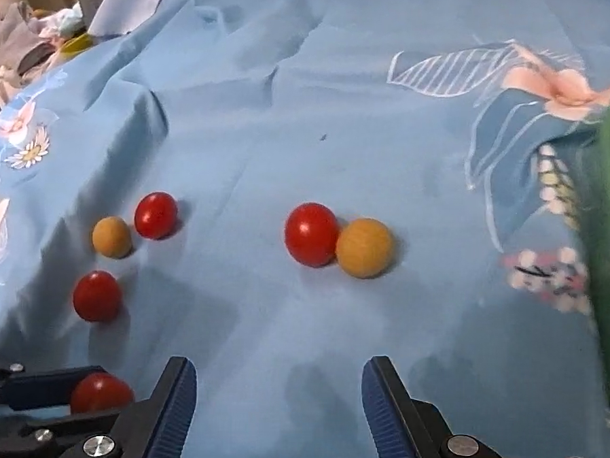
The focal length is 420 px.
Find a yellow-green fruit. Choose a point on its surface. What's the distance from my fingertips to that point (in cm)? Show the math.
Where the fingertips would meet: pixel (282, 373), depth ≈ 12.9 cm
Yellow-green fruit: pixel (365, 243), depth ≈ 18.3 cm
Ahead = object depth − fingertip depth = 18.3 − 12.9 = 5.4 cm
Right of the fingertips ≈ 3.7 cm
Down from the fingertips ≈ -4.3 cm
Total distance = √(ahead² + right² + down²) = √(5.4² + 3.7² + (-4.3)²) = 7.8 cm
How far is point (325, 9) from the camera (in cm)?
39.6
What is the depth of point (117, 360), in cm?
20.5
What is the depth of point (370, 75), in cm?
26.1
